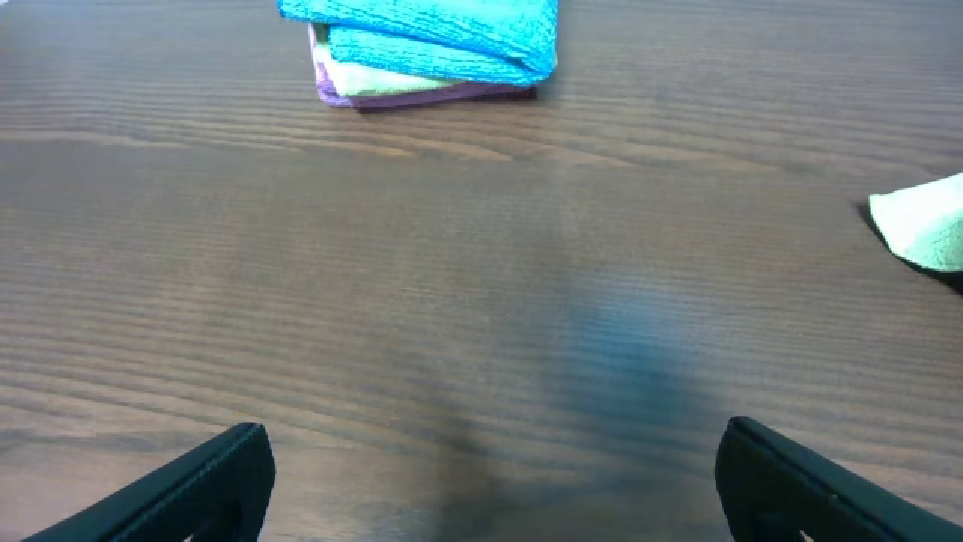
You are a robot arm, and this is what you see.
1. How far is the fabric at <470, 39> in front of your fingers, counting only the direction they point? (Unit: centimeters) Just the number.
23.7
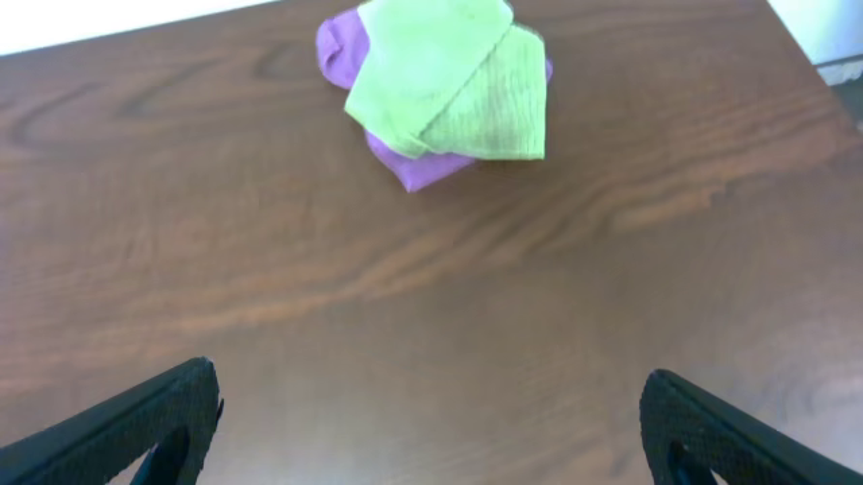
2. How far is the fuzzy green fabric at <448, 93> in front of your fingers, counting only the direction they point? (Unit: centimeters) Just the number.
33.5
